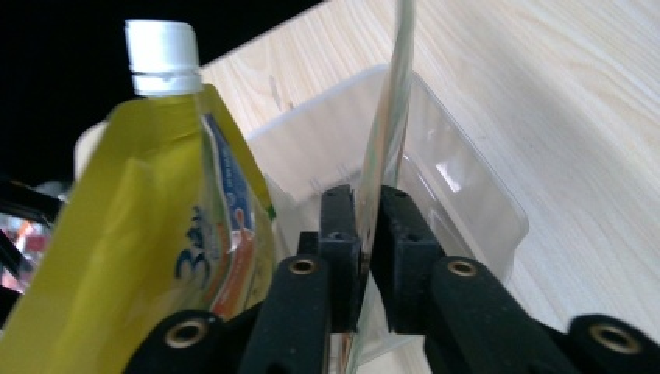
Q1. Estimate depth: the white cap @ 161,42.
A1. 4.1 in

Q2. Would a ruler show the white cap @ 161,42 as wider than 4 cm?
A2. no

